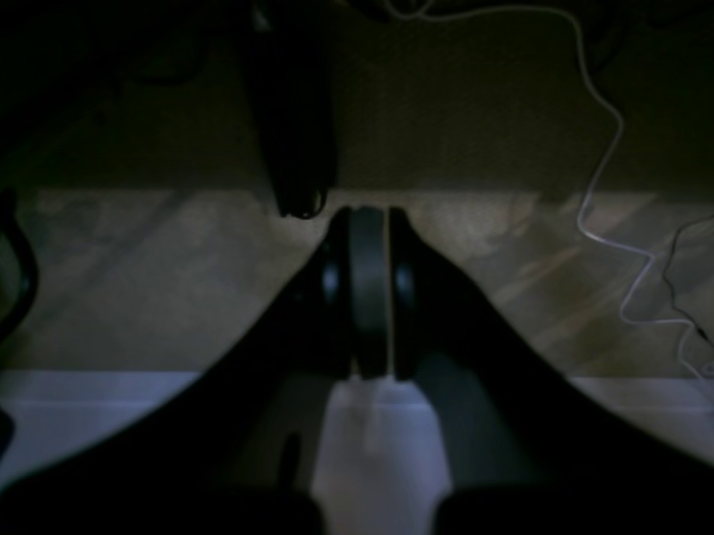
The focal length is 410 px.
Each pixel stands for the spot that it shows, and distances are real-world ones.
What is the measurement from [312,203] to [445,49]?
13.07 inches

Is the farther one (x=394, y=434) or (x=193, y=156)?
(x=394, y=434)

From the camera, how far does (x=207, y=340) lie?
106.8 cm

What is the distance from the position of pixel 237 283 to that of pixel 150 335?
31.0cm

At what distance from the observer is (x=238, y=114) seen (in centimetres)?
68.0

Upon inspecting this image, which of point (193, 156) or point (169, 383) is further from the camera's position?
point (169, 383)

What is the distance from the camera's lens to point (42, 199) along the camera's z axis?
0.80 m

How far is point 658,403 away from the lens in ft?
3.57

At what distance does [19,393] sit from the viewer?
1159mm

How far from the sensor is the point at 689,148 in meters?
0.68

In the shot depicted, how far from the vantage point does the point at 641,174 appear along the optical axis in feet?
2.35

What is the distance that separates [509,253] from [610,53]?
39.4 cm

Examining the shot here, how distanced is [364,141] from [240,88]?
210 mm

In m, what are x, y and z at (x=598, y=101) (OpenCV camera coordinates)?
(0.388, -0.267, 0.629)

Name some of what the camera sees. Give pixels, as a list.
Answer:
- thin white cord (595, 180)

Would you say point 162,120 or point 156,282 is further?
point 156,282

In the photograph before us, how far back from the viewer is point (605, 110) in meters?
0.64

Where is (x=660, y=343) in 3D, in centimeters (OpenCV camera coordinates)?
(81.4, 20.4, 103.5)
